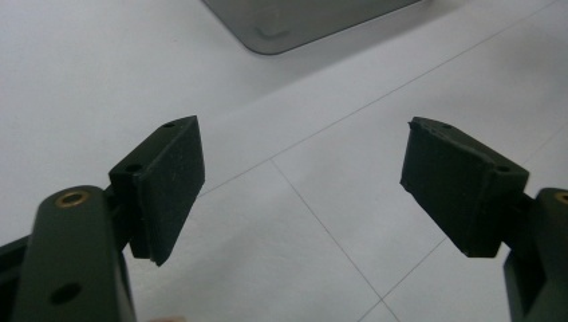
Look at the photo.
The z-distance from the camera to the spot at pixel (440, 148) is 9.0 cm.
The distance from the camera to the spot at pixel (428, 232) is 15.8 cm.
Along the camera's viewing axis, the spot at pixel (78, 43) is 20.7 cm out.
